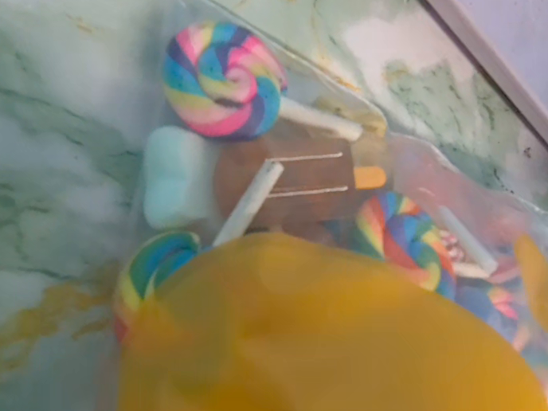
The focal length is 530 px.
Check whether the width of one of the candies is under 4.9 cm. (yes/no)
Yes.

